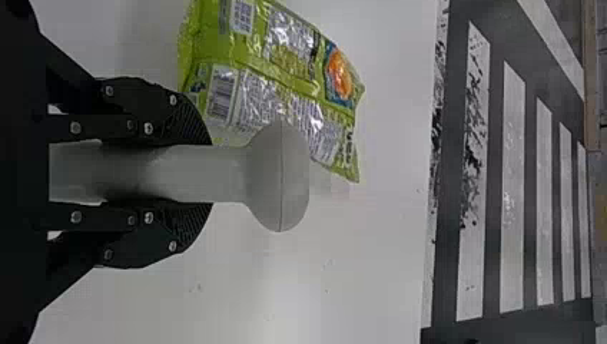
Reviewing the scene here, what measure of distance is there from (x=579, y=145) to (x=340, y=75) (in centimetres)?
593.4

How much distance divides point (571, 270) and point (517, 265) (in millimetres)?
1953

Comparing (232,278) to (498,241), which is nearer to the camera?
(232,278)

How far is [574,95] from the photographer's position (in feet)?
15.32

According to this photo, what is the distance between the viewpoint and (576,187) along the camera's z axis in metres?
4.39

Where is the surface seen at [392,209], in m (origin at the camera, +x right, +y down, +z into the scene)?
(0.130, 0.060, 0.477)

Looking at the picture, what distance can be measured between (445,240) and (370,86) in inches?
73.40

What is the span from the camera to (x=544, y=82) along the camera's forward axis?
3685mm

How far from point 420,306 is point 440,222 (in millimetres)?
1640

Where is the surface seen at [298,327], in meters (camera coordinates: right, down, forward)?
(-0.011, 0.181, 0.356)

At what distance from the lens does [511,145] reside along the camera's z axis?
289.3cm

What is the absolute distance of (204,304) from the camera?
290mm

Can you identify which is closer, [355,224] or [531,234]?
[355,224]

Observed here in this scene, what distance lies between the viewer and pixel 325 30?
41.0 cm

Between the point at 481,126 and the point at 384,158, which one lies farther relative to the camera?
the point at 481,126

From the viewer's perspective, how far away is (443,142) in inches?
82.22

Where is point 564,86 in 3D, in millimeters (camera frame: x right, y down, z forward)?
(3590, -1176, 4314)

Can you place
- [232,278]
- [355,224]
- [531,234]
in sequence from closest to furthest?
1. [232,278]
2. [355,224]
3. [531,234]

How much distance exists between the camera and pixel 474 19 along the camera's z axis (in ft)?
8.29

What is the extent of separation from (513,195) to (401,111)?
292.6cm

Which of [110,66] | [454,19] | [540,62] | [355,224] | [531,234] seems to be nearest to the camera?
[110,66]

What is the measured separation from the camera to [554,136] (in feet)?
12.54

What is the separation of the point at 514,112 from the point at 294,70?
340.0 centimetres
